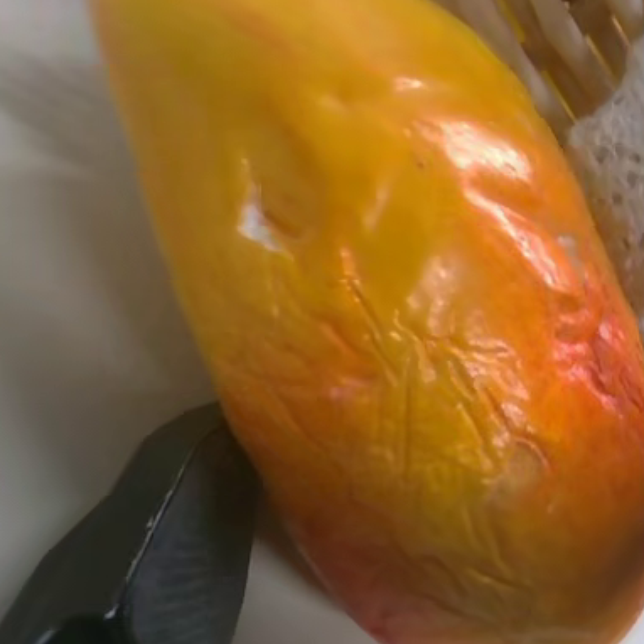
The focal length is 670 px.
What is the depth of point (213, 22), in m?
0.063
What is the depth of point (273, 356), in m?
0.064
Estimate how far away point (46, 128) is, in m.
0.095
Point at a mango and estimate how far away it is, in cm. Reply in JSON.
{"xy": [407, 309], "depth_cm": 6.3}
